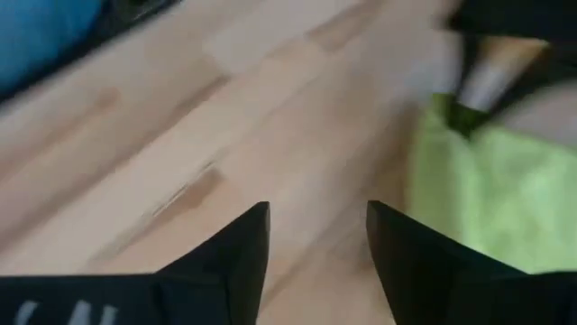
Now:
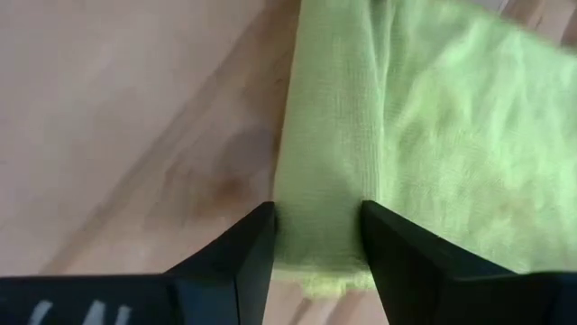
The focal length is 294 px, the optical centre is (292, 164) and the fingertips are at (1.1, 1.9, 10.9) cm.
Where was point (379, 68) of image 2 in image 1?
[474, 196]
